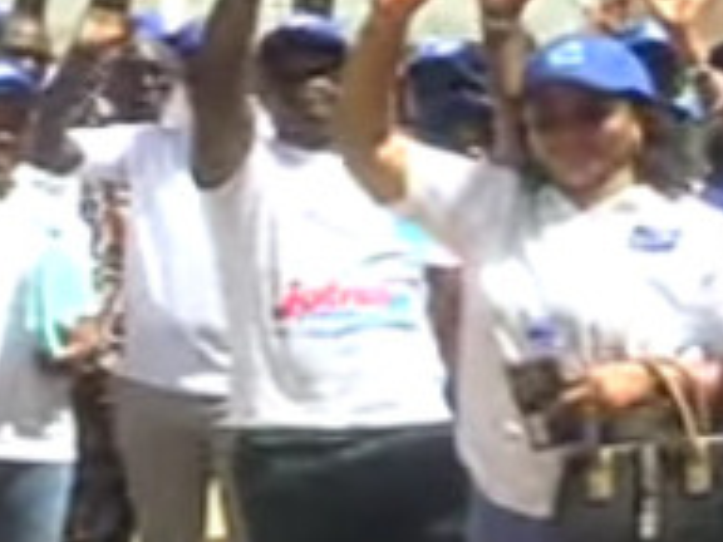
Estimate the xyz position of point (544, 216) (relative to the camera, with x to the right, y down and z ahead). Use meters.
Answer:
(0.31, -0.09, 5.92)

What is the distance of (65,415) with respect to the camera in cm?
800

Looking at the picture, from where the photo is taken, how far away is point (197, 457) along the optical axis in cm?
842

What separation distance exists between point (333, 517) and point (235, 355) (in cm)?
41

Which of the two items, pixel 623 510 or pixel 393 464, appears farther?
pixel 393 464

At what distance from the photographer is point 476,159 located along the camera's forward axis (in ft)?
21.8

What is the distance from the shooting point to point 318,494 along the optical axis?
23.5ft

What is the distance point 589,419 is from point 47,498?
245 cm

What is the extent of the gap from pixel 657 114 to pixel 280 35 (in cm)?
144

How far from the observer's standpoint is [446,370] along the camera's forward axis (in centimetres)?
728

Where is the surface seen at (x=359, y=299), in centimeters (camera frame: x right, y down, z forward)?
(0, 6, 725)

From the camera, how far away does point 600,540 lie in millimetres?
5729

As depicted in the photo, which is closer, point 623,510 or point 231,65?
point 623,510

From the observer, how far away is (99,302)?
8410 mm

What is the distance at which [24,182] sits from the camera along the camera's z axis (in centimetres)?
812

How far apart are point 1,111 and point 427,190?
2.05 meters

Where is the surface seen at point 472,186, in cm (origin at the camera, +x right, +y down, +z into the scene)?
(19, -15, 603)

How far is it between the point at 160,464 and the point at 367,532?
53.9 inches

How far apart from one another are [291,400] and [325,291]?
0.25m

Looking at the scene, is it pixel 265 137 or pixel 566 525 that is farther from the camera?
pixel 265 137

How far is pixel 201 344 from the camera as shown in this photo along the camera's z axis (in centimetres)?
833
